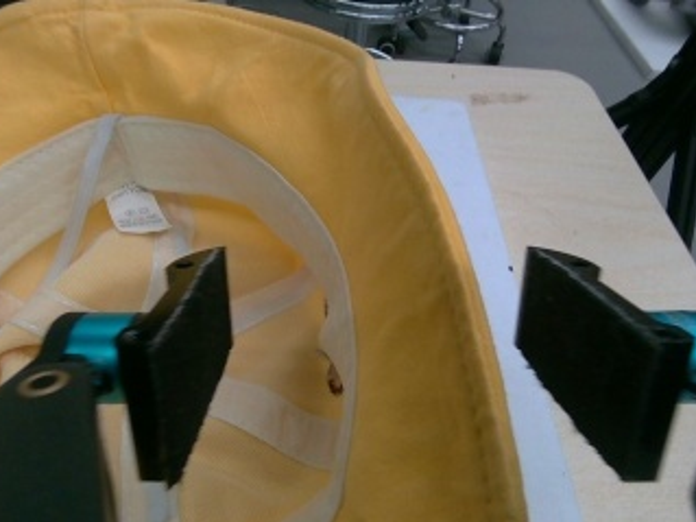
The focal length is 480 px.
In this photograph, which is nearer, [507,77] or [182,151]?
[182,151]

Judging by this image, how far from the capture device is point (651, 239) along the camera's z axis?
0.27 m

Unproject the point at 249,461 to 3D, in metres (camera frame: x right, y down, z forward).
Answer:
(-0.032, 0.065, 0.152)

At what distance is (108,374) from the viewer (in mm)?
67

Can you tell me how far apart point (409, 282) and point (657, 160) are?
1.17 metres

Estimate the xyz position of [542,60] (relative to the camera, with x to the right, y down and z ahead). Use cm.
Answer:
(65.9, -68.5, 164.2)

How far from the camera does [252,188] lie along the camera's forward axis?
16.8cm

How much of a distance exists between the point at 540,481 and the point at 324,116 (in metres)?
0.14

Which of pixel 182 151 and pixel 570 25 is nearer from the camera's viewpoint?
pixel 182 151

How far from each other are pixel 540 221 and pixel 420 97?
12.1 cm

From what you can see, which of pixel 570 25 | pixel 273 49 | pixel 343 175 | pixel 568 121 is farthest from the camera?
pixel 570 25

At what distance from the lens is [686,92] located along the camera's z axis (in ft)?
3.07

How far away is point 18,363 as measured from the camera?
14.2cm

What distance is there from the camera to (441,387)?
3.14 inches

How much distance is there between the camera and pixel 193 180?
0.602ft

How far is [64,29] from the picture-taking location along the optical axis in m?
0.16

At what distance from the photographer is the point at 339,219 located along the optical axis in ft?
0.41

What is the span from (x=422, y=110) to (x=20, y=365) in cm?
23.9

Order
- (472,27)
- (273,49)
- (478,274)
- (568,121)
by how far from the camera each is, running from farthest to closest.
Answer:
1. (472,27)
2. (568,121)
3. (478,274)
4. (273,49)

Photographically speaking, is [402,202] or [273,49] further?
[273,49]

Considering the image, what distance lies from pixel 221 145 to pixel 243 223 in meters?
0.04

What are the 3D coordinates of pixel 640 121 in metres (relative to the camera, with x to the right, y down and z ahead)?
(0.609, -0.292, 1.016)

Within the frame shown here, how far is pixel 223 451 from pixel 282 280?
0.07 metres
